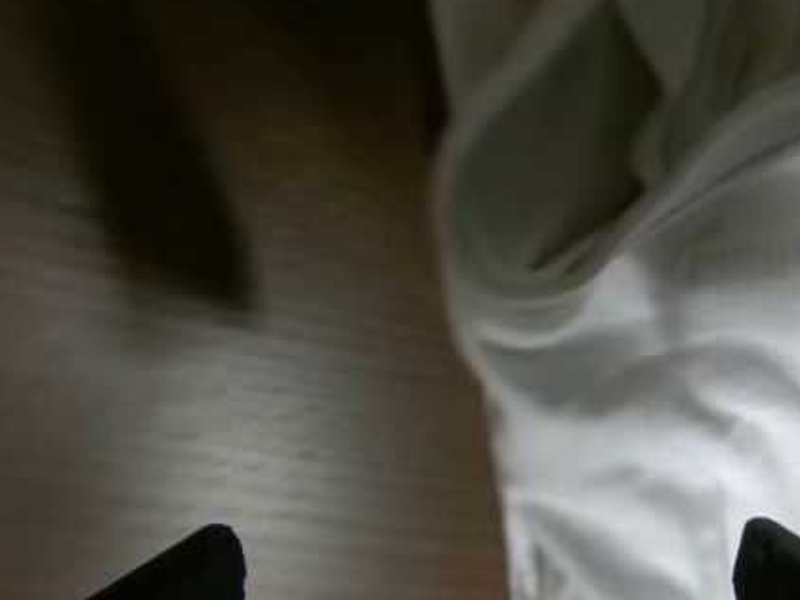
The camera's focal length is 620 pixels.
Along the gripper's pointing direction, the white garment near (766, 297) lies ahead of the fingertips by 8.2 cm.
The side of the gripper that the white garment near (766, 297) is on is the right.
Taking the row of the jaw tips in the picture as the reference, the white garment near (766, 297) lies above it.
